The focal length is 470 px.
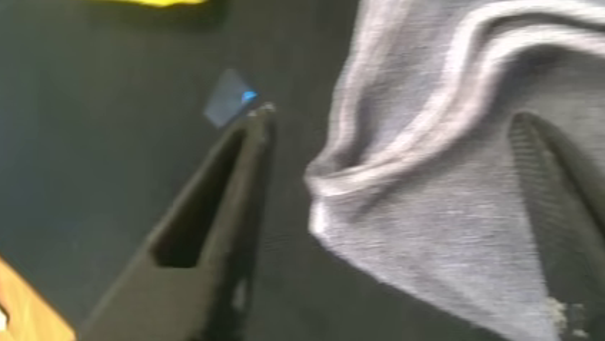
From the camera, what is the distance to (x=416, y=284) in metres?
0.182

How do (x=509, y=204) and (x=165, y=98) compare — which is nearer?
(x=509, y=204)

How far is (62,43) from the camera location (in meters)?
0.307

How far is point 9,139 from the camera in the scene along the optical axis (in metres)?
0.361

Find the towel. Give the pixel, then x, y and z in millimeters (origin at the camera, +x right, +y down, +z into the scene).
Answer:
[371,185], at (27, 6, 182)

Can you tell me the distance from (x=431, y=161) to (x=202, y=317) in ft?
0.364

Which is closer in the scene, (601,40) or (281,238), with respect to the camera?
(601,40)

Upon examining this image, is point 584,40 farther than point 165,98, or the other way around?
point 165,98

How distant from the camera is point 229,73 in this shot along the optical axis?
230 mm

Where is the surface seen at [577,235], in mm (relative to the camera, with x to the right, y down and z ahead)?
(58, 14, 93)

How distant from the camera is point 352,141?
0.185m

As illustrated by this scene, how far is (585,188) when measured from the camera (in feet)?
0.329

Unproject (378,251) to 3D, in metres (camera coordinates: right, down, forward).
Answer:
(0.031, 0.032, 0.185)

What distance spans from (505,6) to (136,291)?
13.5 centimetres

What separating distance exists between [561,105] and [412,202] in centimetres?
6.3

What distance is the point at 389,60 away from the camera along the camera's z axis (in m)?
0.174

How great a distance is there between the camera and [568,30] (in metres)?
0.135

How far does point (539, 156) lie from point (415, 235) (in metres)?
0.071
